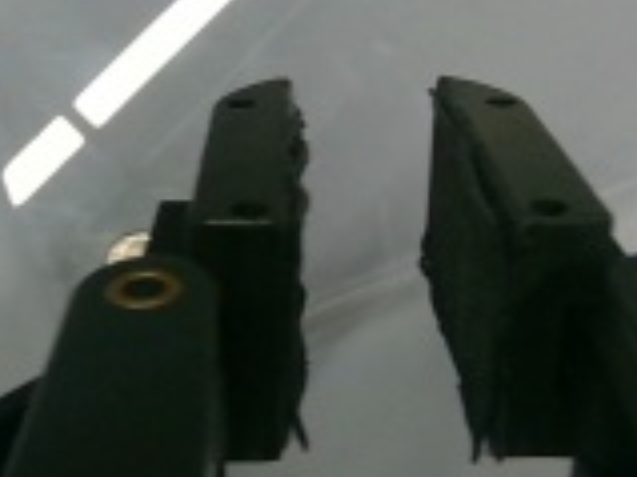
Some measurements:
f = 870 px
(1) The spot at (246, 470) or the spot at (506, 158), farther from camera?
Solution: spot at (246, 470)
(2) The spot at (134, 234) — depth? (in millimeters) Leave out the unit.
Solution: 132
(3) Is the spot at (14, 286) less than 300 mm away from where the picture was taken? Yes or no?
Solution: yes
